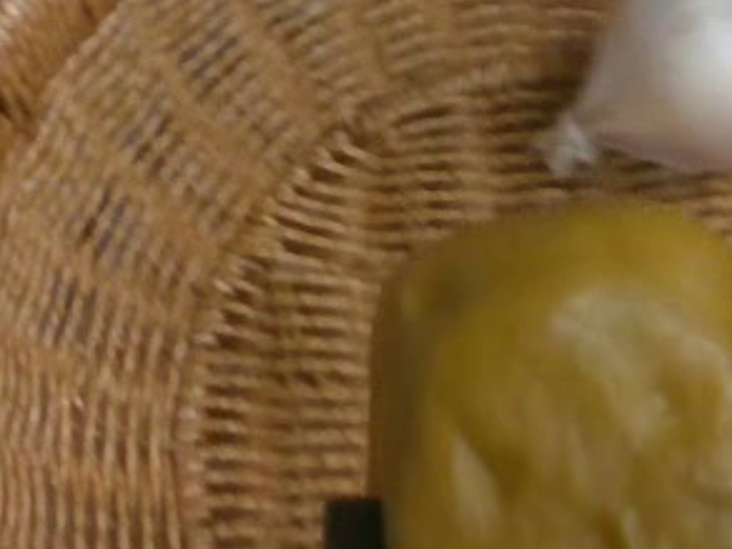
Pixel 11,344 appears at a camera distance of 31cm.
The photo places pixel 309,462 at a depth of 33cm.
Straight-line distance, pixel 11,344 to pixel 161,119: 6cm.
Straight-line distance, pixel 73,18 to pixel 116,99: 2cm.
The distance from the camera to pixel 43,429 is 31cm.
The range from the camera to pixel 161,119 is 33cm.
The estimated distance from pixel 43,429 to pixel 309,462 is 6cm.
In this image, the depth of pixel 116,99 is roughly 33cm.
